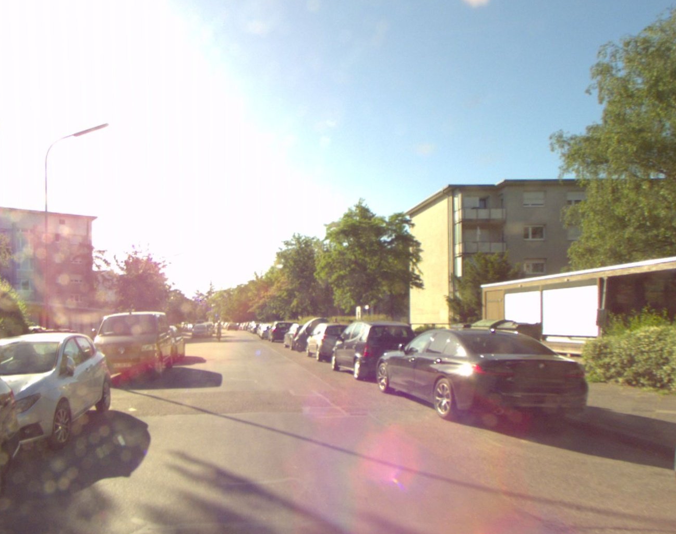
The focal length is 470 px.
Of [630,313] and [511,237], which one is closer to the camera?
[630,313]

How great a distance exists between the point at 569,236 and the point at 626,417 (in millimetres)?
36514

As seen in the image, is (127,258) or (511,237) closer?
(511,237)

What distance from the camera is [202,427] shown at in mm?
6940

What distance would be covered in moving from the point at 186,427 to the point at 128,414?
170 cm

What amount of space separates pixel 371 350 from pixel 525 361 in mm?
5291

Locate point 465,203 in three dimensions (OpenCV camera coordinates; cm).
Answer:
(950, -480, 4252)

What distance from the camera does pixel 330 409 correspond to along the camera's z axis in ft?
29.2

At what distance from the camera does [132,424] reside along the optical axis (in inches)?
280

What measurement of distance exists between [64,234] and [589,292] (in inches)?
2342

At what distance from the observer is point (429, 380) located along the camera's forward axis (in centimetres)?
839

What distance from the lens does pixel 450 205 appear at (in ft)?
140

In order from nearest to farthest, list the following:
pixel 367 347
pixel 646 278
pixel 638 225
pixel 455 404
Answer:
pixel 455 404, pixel 367 347, pixel 646 278, pixel 638 225

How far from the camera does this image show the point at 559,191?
42.8 m

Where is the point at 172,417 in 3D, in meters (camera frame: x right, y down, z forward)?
(-2.88, 2.60, 7.63)

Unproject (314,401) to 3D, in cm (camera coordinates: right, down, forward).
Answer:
(-54, 281, 976)

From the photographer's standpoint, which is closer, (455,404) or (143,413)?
(455,404)

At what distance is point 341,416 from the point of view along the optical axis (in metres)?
8.25

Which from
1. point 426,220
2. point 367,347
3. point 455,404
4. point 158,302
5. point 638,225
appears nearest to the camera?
point 455,404

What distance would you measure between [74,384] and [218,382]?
6499 millimetres

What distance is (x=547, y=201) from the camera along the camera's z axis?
1679 inches

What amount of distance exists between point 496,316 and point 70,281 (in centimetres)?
5396

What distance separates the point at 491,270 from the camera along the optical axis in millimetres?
28739
